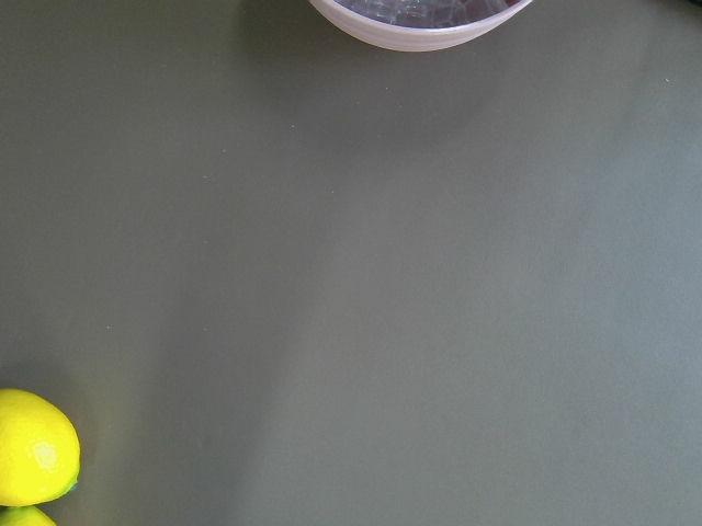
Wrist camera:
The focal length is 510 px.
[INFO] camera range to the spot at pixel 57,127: 38 cm
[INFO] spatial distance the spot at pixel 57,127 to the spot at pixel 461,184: 30 cm
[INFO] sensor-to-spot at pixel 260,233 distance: 38 cm
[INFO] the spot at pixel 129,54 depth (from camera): 38 cm
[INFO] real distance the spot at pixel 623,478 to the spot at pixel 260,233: 32 cm
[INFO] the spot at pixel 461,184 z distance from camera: 38 cm
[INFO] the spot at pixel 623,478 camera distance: 37 cm
